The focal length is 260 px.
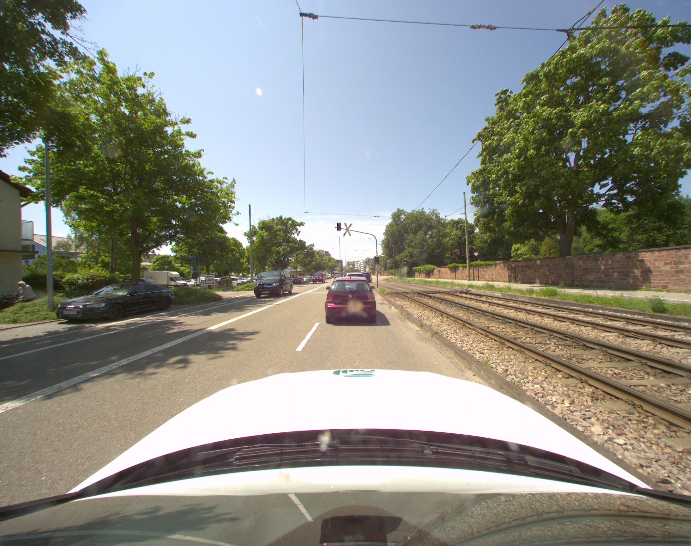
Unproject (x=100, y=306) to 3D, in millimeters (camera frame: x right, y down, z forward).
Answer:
(-9569, 1301, 10293)

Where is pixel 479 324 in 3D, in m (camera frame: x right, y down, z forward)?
(3.89, 1.48, 7.46)

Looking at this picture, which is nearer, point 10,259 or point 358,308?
point 358,308

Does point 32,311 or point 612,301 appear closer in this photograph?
point 612,301

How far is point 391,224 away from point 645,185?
54116mm

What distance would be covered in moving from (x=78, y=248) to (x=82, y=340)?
2040 centimetres

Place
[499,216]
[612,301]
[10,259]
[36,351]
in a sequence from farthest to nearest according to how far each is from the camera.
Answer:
1. [499,216]
2. [10,259]
3. [612,301]
4. [36,351]

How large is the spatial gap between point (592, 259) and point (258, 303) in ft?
65.3

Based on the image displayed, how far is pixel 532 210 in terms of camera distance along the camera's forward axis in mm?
17747

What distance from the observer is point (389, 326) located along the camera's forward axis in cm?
766

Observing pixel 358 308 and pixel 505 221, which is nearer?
pixel 358 308

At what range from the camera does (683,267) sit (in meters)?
11.1

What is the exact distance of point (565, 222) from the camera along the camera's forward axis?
59.7 feet

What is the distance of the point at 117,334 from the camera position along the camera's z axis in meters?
7.63

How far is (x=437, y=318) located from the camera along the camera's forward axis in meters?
8.73

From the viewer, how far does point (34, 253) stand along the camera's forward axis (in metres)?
15.0

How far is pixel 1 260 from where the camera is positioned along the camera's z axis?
14577mm

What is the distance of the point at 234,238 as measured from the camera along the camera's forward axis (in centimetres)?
7627

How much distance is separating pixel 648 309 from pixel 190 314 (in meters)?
16.1

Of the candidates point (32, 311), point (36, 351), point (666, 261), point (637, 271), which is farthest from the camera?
point (637, 271)

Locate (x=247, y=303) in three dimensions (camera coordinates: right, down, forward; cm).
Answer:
(-561, 172, 1497)

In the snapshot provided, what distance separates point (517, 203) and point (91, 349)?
20707 millimetres

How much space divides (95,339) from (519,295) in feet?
55.5
